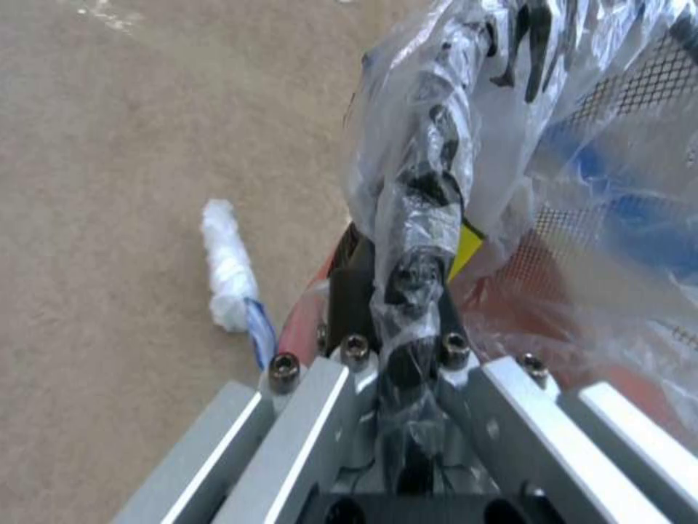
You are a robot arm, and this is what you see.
Measured from the camera, is pixel [126, 38] farther than the white tissue? yes
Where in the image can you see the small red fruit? small red fruit not found
